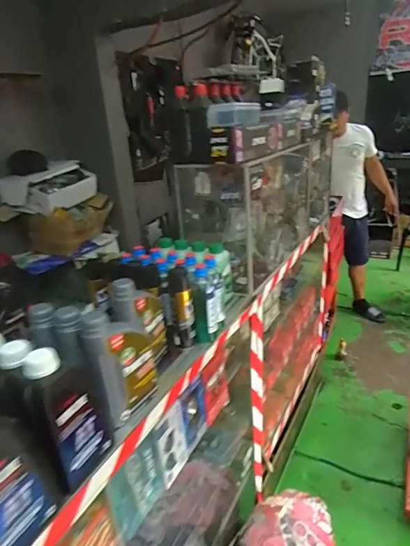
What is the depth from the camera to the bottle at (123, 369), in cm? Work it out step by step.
Edges: (96, 309), (124, 423)
Physical span across the view: about 21.4 cm
Span in the image = sqrt((124 - 96)^2 + (423 - 309)^2) = 117 px
Focal length: about 390 px
Distance = focal length * physical span / span in the image = 390 * 21.4 / 117 = 71.3 cm
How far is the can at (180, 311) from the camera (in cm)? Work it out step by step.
Edges: (176, 264), (187, 348)
Physical span across the view: about 20.1 cm
Span in the image = sqrt((187 - 176)^2 + (348 - 264)^2) = 85 px
Distance = focal length * physical span / span in the image = 390 * 20.1 / 85 = 92.2 cm
